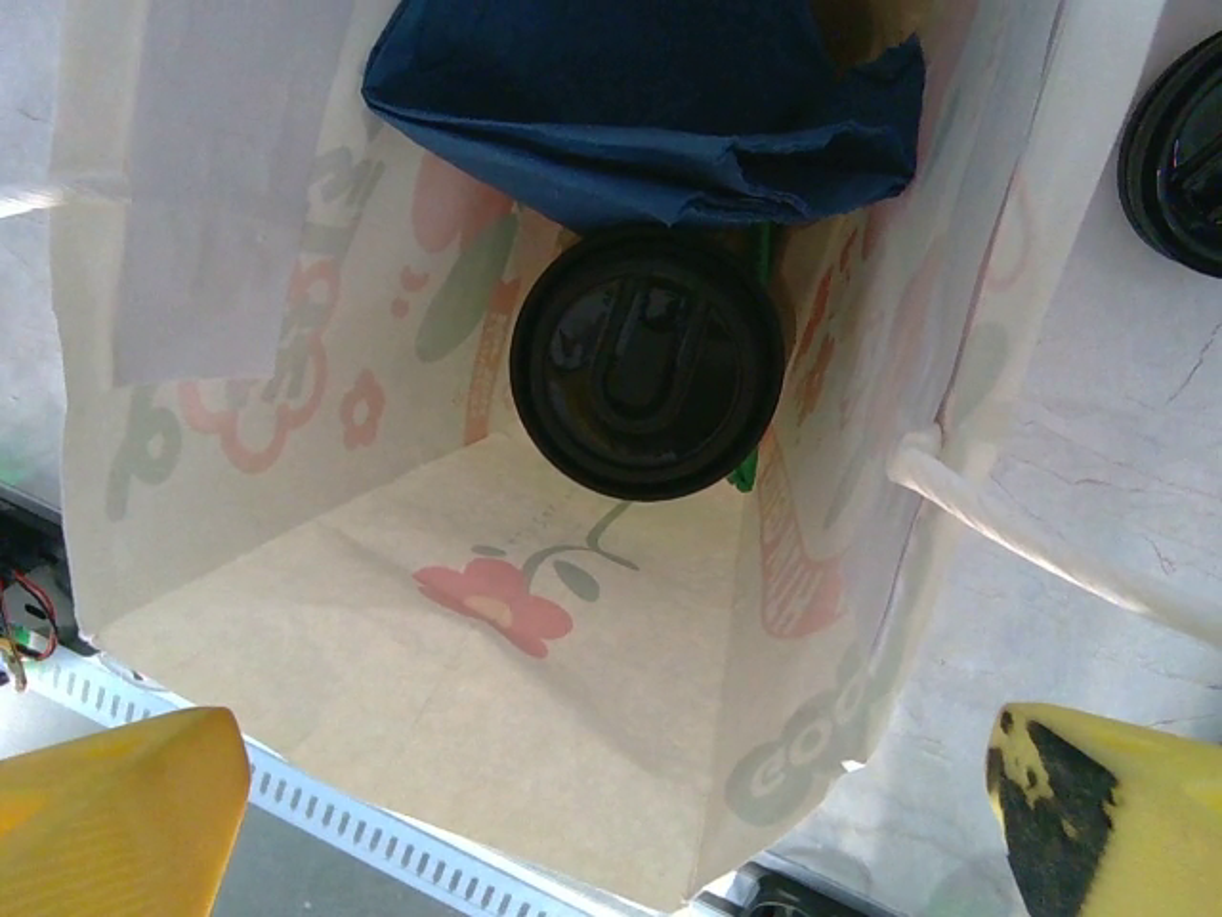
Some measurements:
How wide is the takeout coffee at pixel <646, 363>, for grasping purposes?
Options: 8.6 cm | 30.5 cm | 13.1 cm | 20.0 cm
8.6 cm
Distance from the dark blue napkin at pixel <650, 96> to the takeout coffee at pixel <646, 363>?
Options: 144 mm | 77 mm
77 mm
